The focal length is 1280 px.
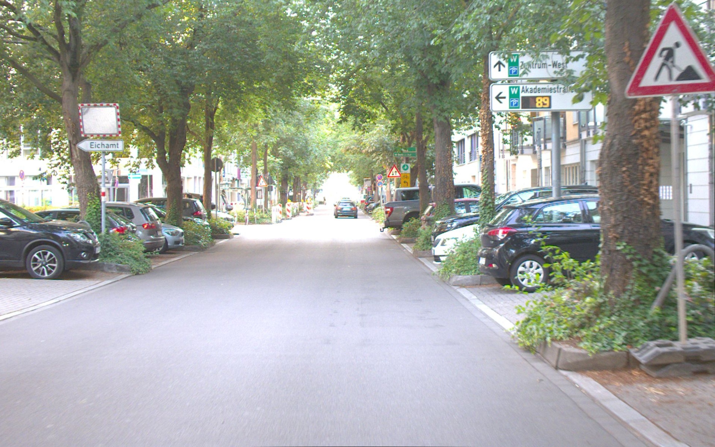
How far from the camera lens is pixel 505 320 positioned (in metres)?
16.3

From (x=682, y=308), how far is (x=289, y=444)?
15.5 feet

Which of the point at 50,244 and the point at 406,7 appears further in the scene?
the point at 50,244

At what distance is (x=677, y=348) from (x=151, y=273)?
60.0 ft

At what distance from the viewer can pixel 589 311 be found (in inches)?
466

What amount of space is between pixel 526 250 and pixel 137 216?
52.5 feet

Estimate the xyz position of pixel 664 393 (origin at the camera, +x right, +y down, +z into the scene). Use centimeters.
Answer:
(238, 133, 979)

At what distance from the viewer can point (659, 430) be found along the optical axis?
8442 millimetres

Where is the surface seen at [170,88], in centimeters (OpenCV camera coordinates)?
(-524, -367, 3625)

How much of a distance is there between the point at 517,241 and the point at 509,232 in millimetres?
189

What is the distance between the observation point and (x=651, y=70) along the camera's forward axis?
33.7 ft

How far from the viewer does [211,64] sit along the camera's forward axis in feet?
122

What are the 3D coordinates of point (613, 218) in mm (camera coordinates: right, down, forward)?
(2342, -4, 11571)

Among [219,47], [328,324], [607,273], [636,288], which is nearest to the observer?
[636,288]

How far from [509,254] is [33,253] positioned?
10.4 m

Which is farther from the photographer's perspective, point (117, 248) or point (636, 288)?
point (117, 248)

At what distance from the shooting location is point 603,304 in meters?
11.7

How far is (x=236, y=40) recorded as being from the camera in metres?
36.8

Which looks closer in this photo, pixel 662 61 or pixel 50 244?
pixel 662 61

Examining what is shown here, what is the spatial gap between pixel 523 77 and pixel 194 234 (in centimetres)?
2085

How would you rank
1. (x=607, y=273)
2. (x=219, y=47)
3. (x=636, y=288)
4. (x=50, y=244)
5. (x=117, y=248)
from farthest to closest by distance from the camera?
(x=219, y=47)
(x=117, y=248)
(x=50, y=244)
(x=607, y=273)
(x=636, y=288)

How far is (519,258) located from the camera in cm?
2027

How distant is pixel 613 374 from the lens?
35.5ft
